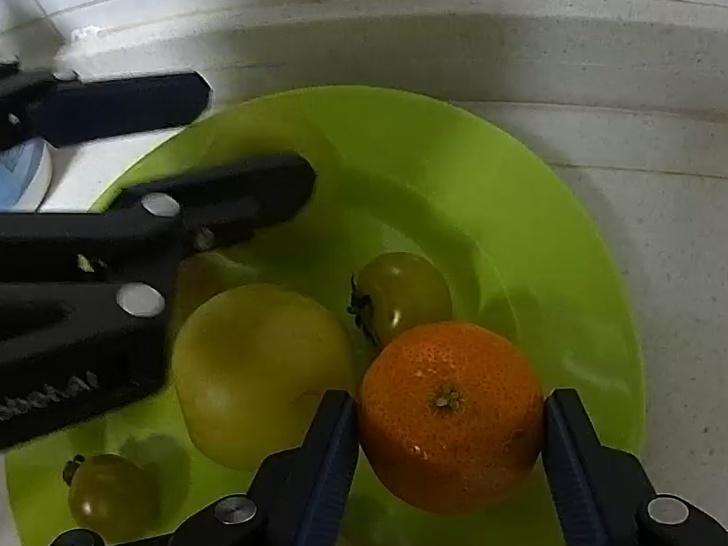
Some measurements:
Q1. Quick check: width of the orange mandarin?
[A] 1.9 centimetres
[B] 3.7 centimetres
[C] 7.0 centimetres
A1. B

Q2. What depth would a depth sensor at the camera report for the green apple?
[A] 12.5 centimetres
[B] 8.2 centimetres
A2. A

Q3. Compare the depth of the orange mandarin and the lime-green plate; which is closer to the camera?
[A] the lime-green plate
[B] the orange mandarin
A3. B

